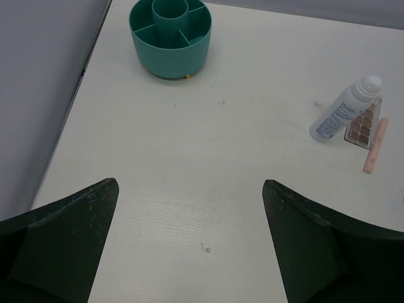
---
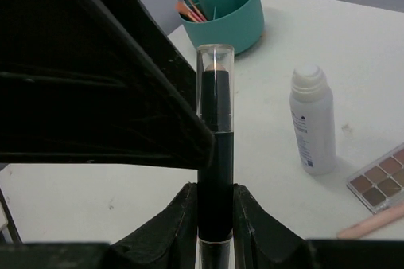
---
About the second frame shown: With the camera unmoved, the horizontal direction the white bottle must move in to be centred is left.
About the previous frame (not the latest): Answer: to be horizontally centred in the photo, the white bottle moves left.
